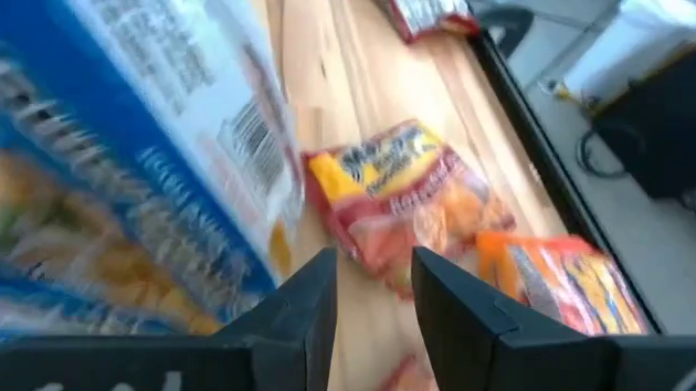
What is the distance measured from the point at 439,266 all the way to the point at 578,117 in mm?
2544

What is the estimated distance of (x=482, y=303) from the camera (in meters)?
0.069

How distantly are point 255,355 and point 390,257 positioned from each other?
0.192m

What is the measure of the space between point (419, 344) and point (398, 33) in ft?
1.136

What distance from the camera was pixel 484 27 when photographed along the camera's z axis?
0.447 m

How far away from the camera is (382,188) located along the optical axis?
0.828ft

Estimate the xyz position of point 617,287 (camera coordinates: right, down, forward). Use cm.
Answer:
(18.5, 6.4, 24.6)

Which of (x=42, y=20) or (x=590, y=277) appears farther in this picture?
(x=590, y=277)

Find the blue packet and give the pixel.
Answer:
[104, 164]

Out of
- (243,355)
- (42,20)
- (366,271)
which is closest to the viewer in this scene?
(243,355)

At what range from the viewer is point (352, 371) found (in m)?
0.202

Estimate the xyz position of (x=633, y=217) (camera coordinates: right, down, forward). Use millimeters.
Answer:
(1409, 107, 1765)

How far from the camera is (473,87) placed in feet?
1.351

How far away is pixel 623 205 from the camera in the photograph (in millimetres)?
1789

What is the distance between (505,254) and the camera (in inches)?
9.56

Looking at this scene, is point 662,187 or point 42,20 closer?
point 42,20

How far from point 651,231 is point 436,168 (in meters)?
2.042

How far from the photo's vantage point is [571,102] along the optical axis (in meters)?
2.280
